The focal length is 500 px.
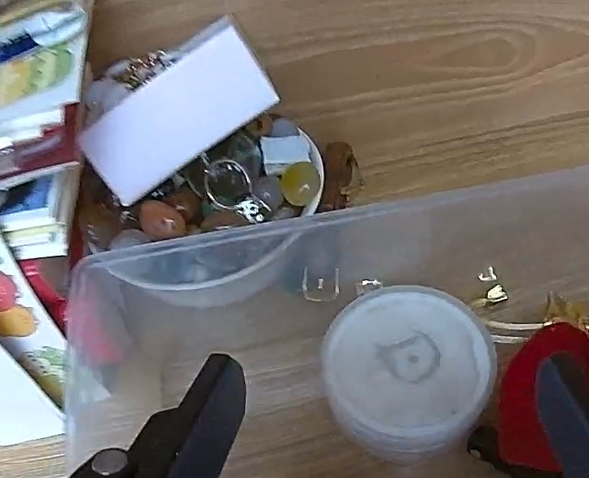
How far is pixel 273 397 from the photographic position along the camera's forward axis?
202 mm

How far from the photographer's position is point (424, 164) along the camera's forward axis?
293mm

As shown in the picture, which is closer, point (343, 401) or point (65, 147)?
point (65, 147)

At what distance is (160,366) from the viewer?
21.0 cm

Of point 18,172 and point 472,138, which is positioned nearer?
point 18,172

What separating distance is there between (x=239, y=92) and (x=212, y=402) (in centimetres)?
10.8

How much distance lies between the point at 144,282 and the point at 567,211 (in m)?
0.17

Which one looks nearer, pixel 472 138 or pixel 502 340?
pixel 502 340

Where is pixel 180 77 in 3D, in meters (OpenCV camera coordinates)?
(-0.040, -0.054, 0.162)

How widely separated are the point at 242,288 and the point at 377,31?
146mm

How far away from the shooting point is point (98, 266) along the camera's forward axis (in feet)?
0.53

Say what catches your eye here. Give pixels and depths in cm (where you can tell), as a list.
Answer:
- white lidded tub (407, 366): 17.2 cm
- white box (181, 112): 16.8 cm
- red velvet pouch (522, 399): 15.7 cm
- clear plastic bin (556, 194)

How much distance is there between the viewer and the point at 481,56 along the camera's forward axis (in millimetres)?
262

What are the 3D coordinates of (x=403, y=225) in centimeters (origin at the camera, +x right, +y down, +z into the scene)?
(3.8, -0.5, 17.3)

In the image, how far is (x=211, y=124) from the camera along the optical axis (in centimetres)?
17.3

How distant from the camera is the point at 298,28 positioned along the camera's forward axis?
22.7 cm

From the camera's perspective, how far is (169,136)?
17.2cm

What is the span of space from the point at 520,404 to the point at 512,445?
1.6cm
